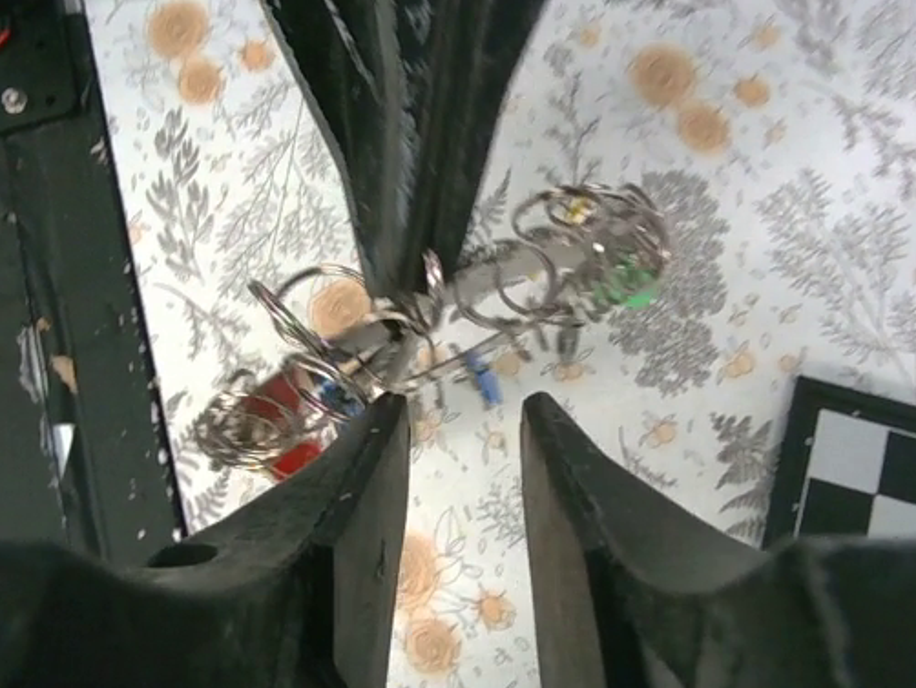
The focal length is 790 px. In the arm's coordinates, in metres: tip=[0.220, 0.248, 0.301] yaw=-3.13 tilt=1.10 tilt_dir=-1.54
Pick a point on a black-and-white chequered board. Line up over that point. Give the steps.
Black-and-white chequered board: at (893, 471)
Going straight down, the gripper lands at: (489, 462)
Error right in the picture ≈ 0.211 m
Error up in the picture ≈ -0.007 m
Picture right, in the arm's axes = (cos(yaw), sin(yaw)) = (cos(-3.13), sin(-3.13)) = (-1.000, -0.012)
Picture up, in the arm's axes = (-sin(yaw), cos(yaw)) = (0.012, -1.000)
Move = error right × picture right + error up × picture up = 0.211 × (-1.000, -0.012) + (-0.007) × (0.012, -1.000) = (-0.211, 0.004) m
Target = tip + move = (0.220, 0.248) + (-0.211, 0.004) = (0.009, 0.252) m
Length of the move = √((-0.211)² + 0.004²) = 0.211 m
Lined up before moving (within 0.02 m)? 0.211 ≥ 0.02, so no
